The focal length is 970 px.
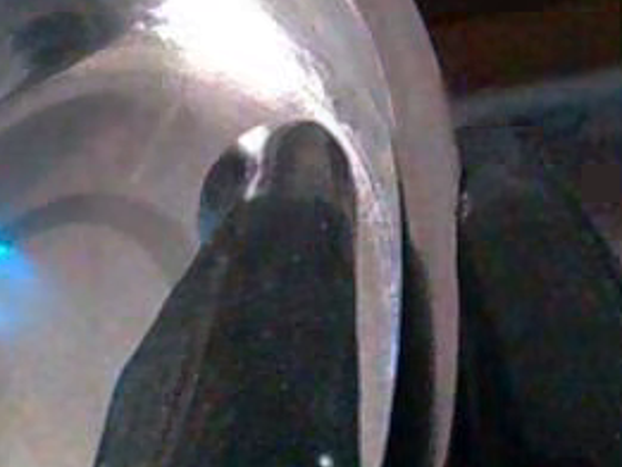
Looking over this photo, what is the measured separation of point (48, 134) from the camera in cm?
17.4

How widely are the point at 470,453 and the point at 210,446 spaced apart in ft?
0.064

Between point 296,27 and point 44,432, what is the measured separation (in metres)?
0.070

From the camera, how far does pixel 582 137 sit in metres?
0.928

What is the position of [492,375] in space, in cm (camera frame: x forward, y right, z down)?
(6.8, 1.2, 1.0)

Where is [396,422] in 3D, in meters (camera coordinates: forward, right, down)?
(0.073, 0.006, 0.014)

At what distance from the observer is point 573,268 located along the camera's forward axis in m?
0.070

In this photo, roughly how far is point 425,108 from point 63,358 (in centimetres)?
8.7

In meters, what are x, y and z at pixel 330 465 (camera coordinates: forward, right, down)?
(0.062, 0.001, 0.014)

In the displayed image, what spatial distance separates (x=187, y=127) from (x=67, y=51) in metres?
0.036

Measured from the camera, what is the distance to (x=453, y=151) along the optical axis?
82mm

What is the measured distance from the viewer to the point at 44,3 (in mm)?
170

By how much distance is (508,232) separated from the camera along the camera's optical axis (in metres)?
0.073

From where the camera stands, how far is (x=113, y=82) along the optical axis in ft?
0.547

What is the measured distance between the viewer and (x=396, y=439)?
0.073 metres

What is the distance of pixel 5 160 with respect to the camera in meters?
0.178
